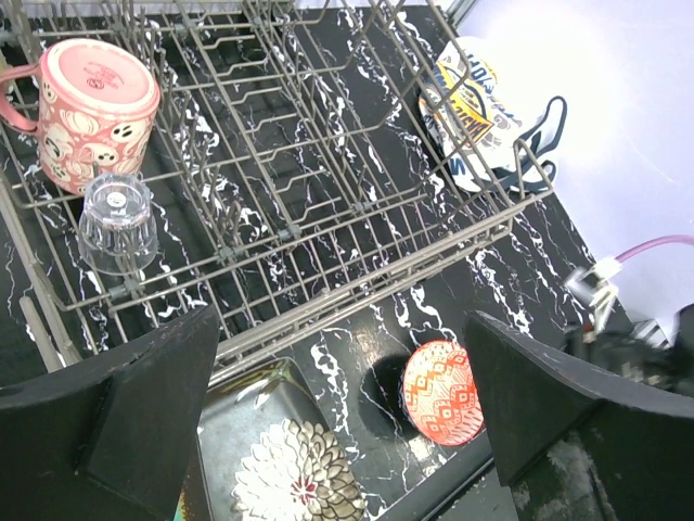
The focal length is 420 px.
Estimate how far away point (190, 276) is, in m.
0.475
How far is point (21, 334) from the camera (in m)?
0.394
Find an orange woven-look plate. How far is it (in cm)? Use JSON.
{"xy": [439, 391], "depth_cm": 49.0}
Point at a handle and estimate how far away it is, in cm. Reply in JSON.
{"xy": [27, 125], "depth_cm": 39.2}
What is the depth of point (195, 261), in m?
0.484
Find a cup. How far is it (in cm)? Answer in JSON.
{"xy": [100, 97], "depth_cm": 33.3}
